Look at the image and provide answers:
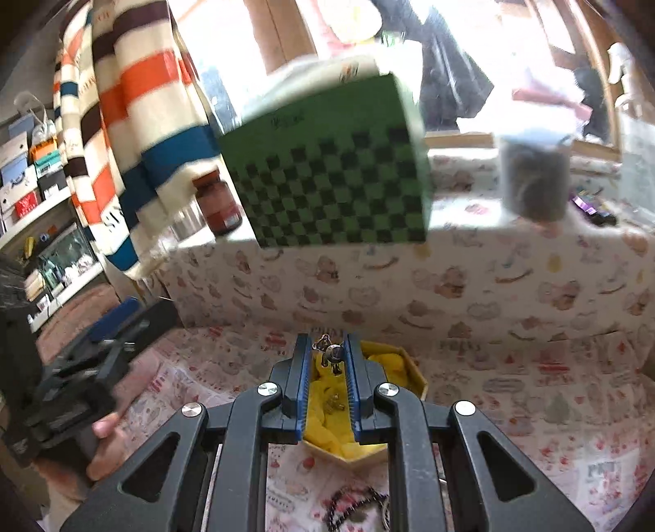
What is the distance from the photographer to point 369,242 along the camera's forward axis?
0.687 ft

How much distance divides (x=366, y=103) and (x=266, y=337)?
319 millimetres

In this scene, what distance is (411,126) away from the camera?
14.3cm

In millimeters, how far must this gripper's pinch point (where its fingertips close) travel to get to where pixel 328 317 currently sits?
200

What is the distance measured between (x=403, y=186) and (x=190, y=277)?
16.88 inches

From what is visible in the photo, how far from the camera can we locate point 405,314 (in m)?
0.27

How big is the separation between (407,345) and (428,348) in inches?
0.95

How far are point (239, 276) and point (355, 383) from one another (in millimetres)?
316

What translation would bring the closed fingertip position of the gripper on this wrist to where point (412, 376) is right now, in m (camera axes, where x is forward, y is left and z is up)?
(0.082, -0.077, -0.056)

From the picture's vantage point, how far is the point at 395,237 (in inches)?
7.71

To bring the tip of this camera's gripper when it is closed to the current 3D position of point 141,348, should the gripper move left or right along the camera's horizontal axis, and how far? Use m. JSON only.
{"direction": "left", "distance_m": 0.099}

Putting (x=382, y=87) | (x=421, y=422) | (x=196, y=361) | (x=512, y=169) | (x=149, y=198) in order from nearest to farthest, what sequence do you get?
1. (x=421, y=422)
2. (x=382, y=87)
3. (x=512, y=169)
4. (x=149, y=198)
5. (x=196, y=361)

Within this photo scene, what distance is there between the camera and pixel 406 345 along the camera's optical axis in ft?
0.90

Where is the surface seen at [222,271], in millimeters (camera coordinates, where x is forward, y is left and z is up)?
(374, 166, 8)

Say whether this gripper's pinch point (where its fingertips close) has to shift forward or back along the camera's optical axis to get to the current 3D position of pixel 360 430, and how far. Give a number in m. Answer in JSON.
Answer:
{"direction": "back", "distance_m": 0.065}

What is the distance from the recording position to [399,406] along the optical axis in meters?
0.07

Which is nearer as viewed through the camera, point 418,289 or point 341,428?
point 341,428

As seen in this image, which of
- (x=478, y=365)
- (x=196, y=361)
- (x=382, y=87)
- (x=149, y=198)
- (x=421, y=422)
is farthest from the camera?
(x=196, y=361)

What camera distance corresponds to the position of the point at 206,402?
0.26m

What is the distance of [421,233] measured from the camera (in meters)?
0.18

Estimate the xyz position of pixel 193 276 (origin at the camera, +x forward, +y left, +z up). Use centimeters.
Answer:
(43.4, 25.8, 0.0)

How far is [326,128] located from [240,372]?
306 mm

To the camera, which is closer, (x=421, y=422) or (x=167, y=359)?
(x=421, y=422)

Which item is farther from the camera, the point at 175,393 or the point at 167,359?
the point at 167,359

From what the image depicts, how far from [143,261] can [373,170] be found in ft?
1.26

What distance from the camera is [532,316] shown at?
0.639 ft

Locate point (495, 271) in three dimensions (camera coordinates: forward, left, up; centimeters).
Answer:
(19.2, -15.4, 0.5)
